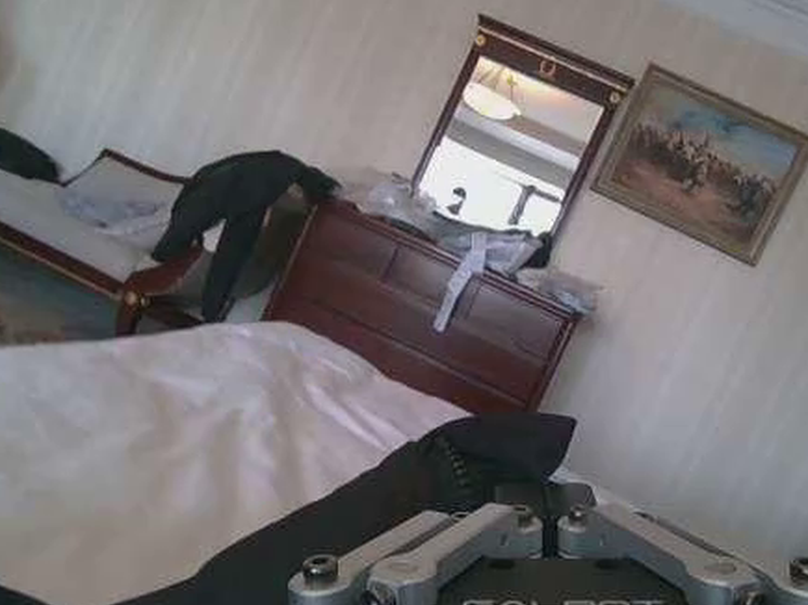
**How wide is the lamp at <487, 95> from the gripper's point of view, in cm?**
22.5 cm

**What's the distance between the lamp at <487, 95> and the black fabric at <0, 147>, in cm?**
Close to 222.0 cm.

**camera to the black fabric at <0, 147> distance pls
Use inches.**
About 128.8 in from the camera.

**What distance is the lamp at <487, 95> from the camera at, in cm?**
Around 326.4 cm.

